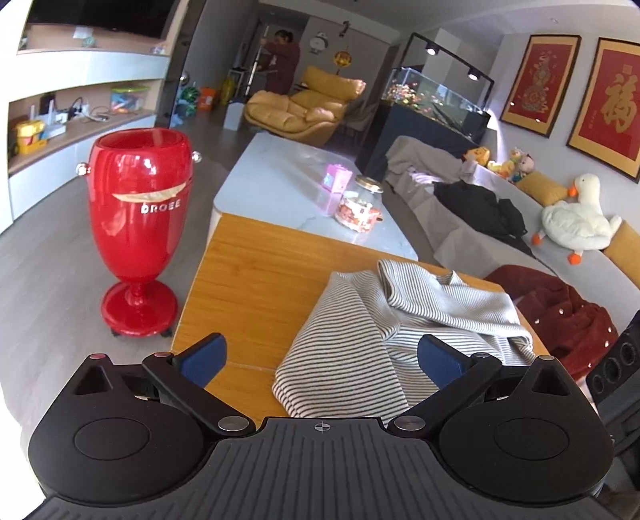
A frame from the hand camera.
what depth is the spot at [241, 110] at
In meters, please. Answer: 3.123
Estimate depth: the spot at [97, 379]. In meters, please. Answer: 0.073
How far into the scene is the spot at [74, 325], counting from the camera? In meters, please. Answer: 0.688
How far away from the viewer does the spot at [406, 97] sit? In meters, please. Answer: 2.258
